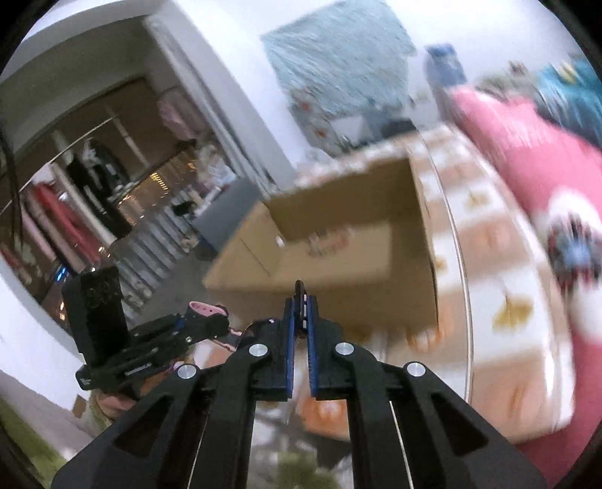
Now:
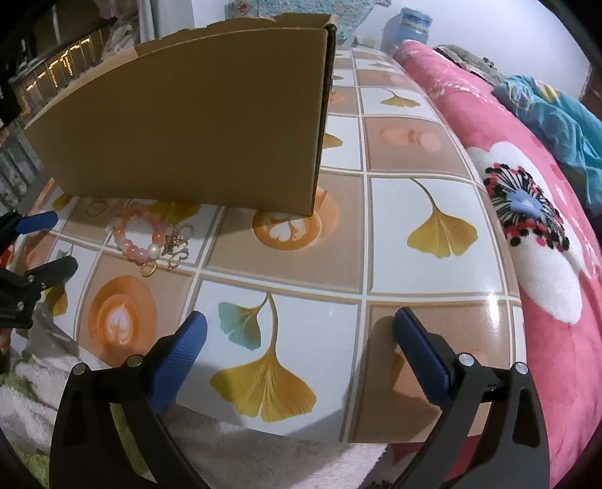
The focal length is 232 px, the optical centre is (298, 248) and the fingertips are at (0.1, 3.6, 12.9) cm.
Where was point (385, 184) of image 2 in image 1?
[477, 291]
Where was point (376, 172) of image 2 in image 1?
[471, 283]
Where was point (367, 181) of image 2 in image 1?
[466, 293]
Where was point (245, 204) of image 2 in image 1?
[399, 328]
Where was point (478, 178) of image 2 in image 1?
[538, 254]
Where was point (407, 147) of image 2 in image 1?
[487, 252]
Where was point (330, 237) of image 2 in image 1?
[450, 339]
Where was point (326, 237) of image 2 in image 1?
[447, 340]
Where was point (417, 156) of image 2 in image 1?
[494, 258]
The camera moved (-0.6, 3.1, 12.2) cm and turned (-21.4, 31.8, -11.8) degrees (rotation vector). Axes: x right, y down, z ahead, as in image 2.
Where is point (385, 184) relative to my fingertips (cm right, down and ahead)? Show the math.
Match in image 1: (477, 291)
Lens distortion: too large to triangulate
Depth ≈ 15.5 cm
Right of the camera ≈ 6.3 cm
Down from the camera ≈ -4.6 cm
Offset = (right, down, depth) - fingertips = (6.3, -4.6, 15.5) - (0.1, 3.6, 12.9) = (6.2, -8.2, 2.6) cm
Is that point where the fingertips would close? no
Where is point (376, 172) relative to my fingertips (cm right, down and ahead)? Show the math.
Match in image 1: (471, 283)
Lens distortion: too large to triangulate
Depth ≈ 16.2 cm
Right of the camera ≈ 5.9 cm
Down from the camera ≈ -5.8 cm
Offset = (right, down, depth) - fingertips = (5.9, -5.8, 16.2) - (0.1, 3.6, 12.9) = (5.8, -9.4, 3.3) cm
Is that point where the fingertips would close? no
